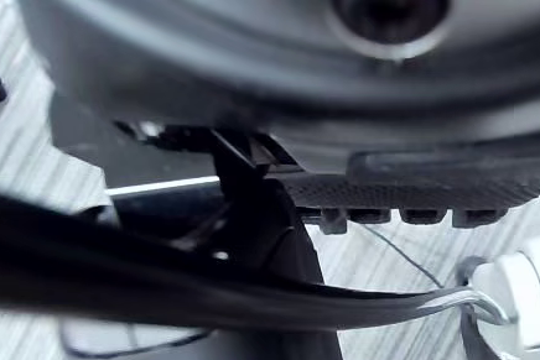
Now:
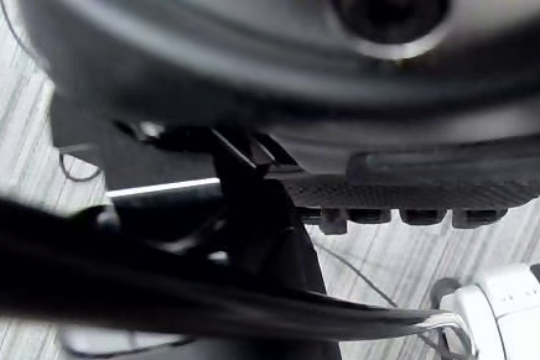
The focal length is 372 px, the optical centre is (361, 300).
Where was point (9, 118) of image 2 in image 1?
hidden
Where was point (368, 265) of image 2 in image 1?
[398, 239]
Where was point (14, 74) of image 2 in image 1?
hidden
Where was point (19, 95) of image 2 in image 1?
hidden
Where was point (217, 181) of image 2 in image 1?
on the gripper
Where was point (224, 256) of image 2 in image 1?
on the gripper
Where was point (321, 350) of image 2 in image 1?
on the gripper
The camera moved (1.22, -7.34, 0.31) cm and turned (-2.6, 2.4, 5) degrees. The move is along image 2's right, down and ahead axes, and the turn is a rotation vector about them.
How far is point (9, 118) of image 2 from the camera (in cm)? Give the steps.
Match in image 1: hidden, so can't triangulate
Estimated depth ≈ 78.4 cm
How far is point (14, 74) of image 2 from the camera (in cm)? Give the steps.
Match in image 1: hidden, so can't triangulate
Estimated depth ≈ 78.3 cm
